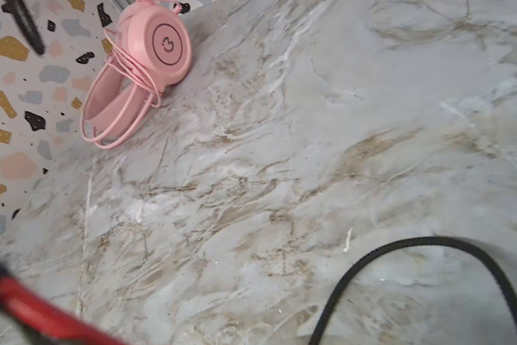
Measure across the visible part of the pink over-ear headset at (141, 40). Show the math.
Real size ~ 13.2 cm
Endpoints: (117, 23), (186, 72)
Size in pixels = sqrt((186 - 117)**2 + (72 - 23)**2) = 85 px
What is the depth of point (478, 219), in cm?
19.7
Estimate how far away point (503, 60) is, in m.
0.242
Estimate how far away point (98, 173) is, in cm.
52.6
